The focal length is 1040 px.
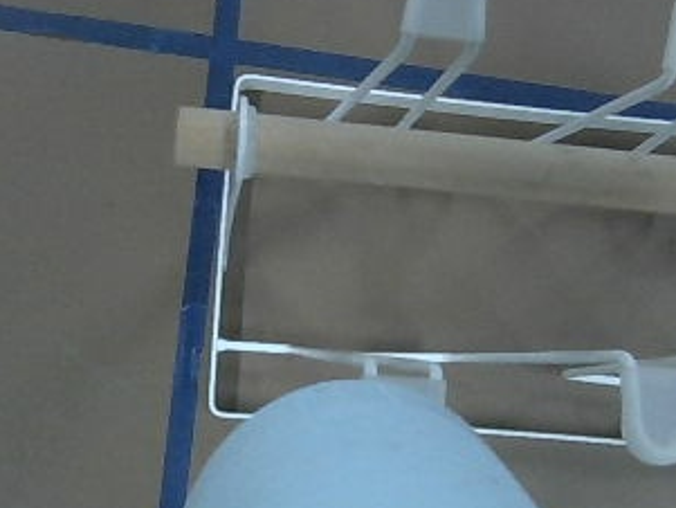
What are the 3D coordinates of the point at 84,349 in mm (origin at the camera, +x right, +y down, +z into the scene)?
(-96, 36, 392)

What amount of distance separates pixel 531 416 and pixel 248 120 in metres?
0.221

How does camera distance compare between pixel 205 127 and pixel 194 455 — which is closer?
pixel 205 127

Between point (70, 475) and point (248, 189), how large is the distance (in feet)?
0.420

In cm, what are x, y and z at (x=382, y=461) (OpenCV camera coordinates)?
(0.7, 3.1, 15.3)

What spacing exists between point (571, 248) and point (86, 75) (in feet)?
0.665

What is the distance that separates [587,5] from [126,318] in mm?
225

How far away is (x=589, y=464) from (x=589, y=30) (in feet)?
0.577

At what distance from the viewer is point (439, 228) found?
0.413 metres

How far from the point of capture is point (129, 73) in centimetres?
40.9

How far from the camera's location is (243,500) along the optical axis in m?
0.160

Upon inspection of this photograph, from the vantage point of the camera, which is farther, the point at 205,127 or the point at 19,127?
the point at 19,127

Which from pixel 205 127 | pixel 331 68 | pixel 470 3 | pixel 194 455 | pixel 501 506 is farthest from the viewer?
pixel 331 68

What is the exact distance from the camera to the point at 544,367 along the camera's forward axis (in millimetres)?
410

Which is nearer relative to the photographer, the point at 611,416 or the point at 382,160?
the point at 382,160

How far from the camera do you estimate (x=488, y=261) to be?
414 millimetres

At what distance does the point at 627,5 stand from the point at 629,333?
13.5 centimetres

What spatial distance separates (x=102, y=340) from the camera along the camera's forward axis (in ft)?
1.291

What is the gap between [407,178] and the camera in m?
0.238

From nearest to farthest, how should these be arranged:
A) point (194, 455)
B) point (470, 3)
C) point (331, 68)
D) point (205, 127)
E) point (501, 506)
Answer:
point (501, 506) → point (205, 127) → point (470, 3) → point (194, 455) → point (331, 68)

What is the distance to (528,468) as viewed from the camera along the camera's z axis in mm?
404

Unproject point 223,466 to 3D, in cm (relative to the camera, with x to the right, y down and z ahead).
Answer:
(-2.0, 3.8, 18.4)

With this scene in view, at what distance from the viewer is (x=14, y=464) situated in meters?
0.384
